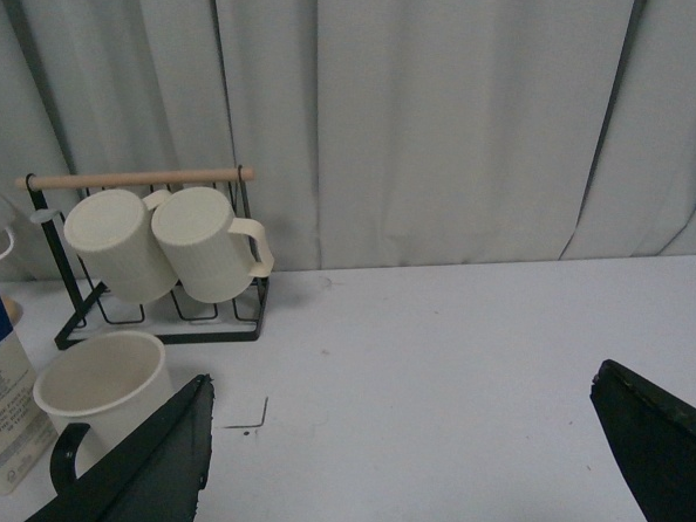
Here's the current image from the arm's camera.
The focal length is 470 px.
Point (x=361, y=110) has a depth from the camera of 503 mm.
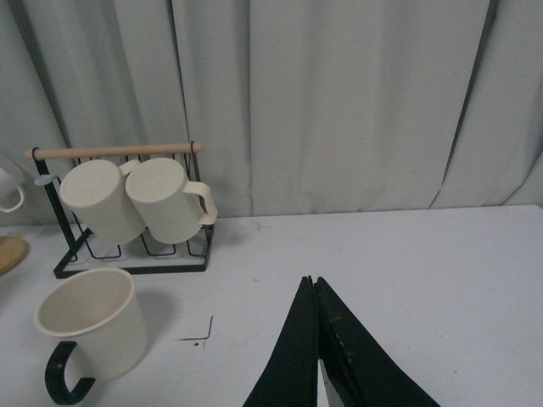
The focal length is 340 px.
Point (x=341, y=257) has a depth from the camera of 530 mm.
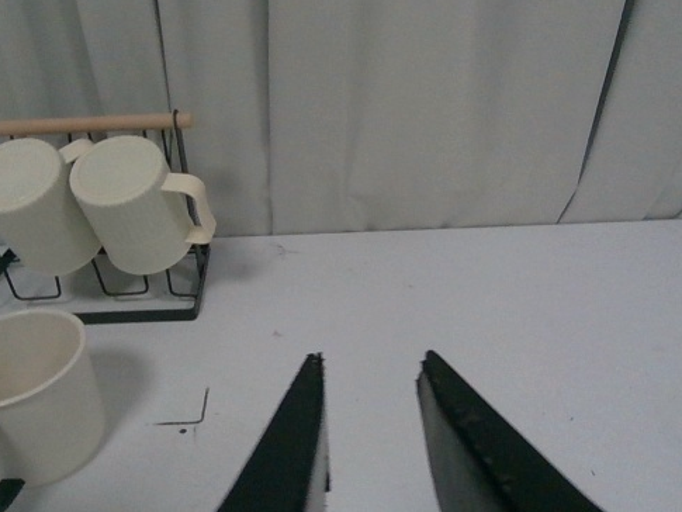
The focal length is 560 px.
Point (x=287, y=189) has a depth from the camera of 595 mm.
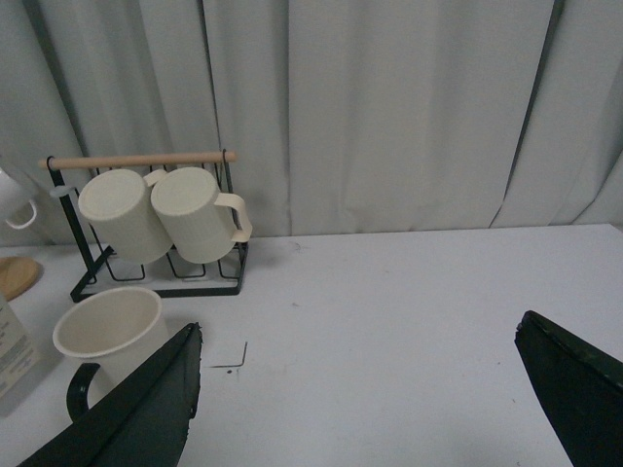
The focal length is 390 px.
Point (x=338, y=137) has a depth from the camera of 530 mm.
